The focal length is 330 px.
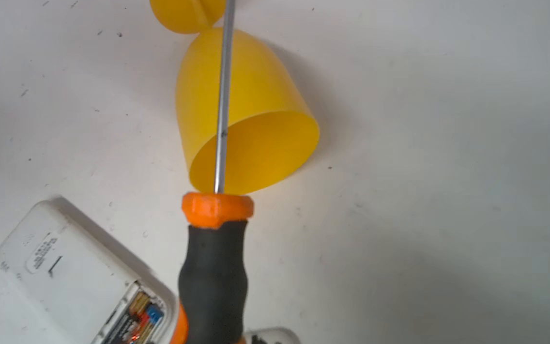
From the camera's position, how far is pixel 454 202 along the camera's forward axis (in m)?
0.237

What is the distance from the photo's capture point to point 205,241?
0.079m

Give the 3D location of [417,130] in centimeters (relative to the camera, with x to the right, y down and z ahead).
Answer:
(9.6, -2.8, 26.0)

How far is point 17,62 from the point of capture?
0.962 feet

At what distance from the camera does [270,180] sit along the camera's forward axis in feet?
0.781

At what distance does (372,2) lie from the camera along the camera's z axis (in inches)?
12.37

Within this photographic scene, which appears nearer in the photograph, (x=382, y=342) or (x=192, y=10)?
(x=382, y=342)

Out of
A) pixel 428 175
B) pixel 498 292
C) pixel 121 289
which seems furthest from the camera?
pixel 428 175

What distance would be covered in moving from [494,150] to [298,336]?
17.3 centimetres

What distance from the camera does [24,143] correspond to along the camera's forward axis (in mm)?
253

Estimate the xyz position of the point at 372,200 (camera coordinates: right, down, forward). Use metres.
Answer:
(0.061, 0.018, 0.237)

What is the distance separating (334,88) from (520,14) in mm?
155

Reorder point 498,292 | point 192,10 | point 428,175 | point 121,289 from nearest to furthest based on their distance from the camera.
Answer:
point 121,289, point 498,292, point 428,175, point 192,10

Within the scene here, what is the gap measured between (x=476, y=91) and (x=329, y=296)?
0.178 meters

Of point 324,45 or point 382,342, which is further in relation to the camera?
point 324,45

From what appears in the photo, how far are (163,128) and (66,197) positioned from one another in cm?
9.5

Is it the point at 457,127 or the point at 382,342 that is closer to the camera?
the point at 382,342

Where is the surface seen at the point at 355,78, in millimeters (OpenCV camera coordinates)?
(60, -70, 279)

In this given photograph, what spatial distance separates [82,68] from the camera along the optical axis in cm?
28.9

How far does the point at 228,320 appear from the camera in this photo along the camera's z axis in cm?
7.6

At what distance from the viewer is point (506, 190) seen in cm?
24.1

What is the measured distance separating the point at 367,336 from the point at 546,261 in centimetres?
10.9
